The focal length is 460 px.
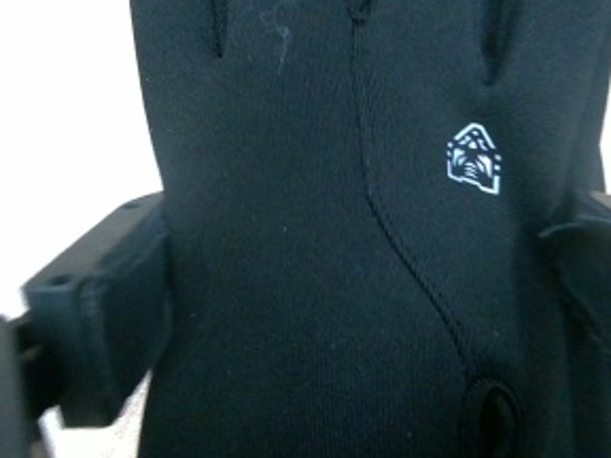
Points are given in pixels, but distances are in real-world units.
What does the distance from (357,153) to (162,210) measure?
0.135 ft

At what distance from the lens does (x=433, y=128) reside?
0.305 ft

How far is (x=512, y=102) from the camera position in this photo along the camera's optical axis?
0.309 feet

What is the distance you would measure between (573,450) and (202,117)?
100 mm

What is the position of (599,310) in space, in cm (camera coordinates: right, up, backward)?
(5.5, -1.5, -8.2)

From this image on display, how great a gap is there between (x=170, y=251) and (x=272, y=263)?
0.021m

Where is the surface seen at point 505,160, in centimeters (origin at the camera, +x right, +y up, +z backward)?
(4.3, 1.5, -9.4)

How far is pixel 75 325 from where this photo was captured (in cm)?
7.1

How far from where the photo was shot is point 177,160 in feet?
0.317

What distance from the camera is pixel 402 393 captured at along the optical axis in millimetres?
83

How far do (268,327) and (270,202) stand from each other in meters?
0.025

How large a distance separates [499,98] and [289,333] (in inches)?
2.57

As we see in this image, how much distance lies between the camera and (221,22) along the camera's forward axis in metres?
0.098

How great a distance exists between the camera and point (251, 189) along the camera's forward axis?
94 mm

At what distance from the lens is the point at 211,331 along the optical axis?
9.2 cm

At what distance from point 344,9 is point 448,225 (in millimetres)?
49

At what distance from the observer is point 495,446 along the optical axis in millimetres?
82

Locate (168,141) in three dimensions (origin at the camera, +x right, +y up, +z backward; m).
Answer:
(-0.028, 0.018, -0.097)
